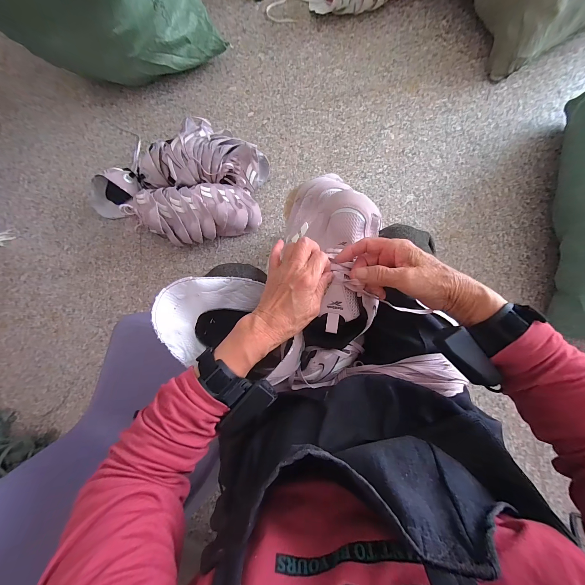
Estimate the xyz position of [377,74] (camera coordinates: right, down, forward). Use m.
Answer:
(0.313, -0.804, 0.938)

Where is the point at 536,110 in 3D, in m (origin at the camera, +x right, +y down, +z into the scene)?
(0.826, -0.618, 0.862)

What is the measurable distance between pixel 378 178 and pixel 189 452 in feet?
3.09

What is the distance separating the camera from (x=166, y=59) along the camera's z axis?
0.92 meters

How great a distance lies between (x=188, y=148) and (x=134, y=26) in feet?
1.31

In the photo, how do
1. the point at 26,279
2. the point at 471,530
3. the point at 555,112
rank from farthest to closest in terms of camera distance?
the point at 26,279
the point at 555,112
the point at 471,530

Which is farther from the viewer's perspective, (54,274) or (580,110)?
(54,274)

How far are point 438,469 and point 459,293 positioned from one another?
17.7 centimetres

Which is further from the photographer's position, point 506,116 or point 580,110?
point 506,116

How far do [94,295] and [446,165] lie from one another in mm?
1351

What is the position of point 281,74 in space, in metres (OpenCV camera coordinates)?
(-0.043, -0.840, 0.982)

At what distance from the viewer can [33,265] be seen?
0.99 metres

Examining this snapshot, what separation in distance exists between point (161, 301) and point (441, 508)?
0.39 meters

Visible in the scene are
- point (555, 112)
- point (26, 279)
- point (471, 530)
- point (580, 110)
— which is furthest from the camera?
point (26, 279)

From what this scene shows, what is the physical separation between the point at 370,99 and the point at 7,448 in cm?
176.9

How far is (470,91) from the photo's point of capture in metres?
0.90

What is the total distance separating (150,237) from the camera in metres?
0.95

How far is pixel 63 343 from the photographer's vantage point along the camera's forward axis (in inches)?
37.14

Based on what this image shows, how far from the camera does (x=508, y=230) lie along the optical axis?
83.0cm

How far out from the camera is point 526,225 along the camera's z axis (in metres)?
0.82

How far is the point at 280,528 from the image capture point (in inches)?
8.71

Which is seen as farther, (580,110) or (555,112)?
(555,112)

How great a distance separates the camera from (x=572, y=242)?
0.68 metres
